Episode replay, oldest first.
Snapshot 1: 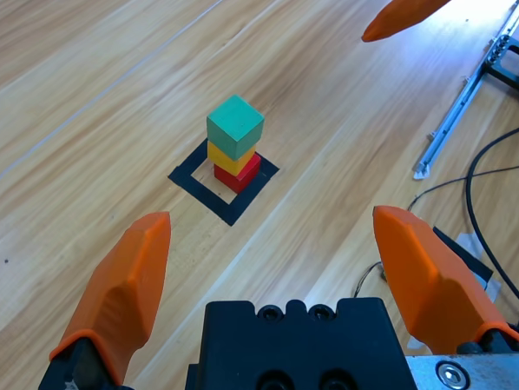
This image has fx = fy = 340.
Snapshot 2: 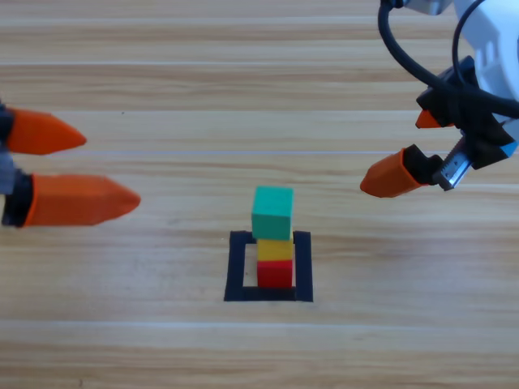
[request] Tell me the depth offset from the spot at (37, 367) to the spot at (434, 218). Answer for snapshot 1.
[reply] 11.7 cm
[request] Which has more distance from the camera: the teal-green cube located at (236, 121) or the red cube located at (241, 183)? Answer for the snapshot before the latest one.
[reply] the red cube
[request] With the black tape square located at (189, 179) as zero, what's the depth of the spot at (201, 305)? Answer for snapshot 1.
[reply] -5.8 cm
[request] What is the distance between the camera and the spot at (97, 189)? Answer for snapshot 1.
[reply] 41.0 cm
